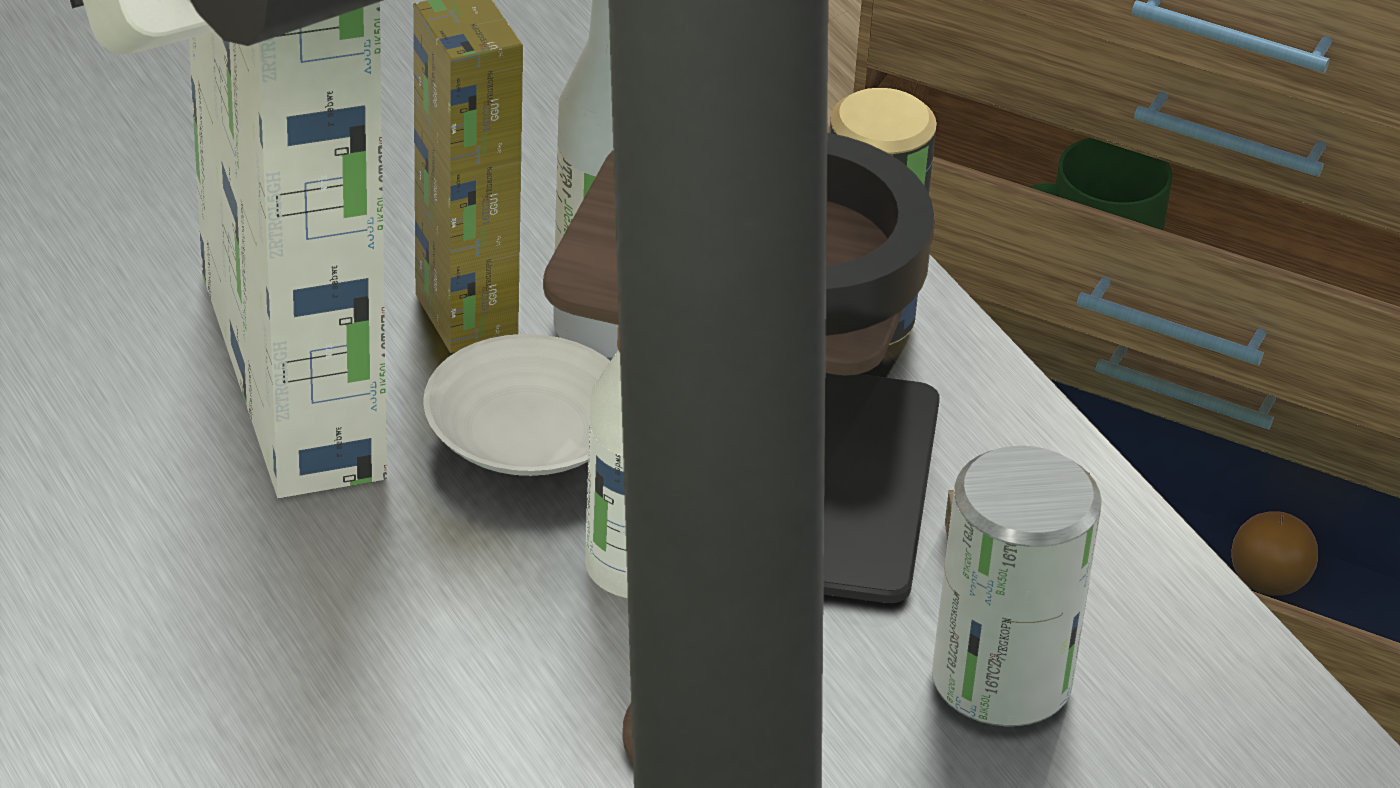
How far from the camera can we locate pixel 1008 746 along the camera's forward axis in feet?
5.430

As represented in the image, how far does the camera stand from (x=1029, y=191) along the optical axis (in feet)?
9.076

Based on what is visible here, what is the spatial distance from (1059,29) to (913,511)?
1.065 metres

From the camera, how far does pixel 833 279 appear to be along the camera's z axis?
4.629 ft

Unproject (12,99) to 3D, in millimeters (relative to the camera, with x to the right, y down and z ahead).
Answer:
(-382, -164, 1999)

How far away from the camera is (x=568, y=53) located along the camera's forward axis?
205.7cm

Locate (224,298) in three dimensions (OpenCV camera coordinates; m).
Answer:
(-0.241, -0.048, 1.822)

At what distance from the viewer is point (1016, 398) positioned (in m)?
1.843

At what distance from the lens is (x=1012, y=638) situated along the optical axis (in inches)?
63.88

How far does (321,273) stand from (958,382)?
35.8cm

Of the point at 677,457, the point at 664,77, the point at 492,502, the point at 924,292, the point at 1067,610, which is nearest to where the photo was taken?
the point at 664,77

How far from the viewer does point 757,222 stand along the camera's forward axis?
111.1 cm

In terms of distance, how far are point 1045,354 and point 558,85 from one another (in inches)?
39.41

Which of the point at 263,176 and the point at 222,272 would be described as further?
the point at 222,272

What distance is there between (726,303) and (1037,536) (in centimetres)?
48.9

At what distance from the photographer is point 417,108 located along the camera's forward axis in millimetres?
1800

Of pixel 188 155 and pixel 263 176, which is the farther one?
pixel 188 155

